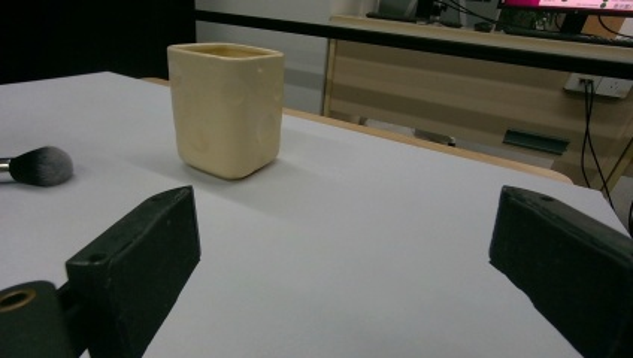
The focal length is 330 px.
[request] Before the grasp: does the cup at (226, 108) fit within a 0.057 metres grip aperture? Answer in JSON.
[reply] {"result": false}
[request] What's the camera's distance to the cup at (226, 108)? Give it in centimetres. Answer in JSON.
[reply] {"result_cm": 25.8}
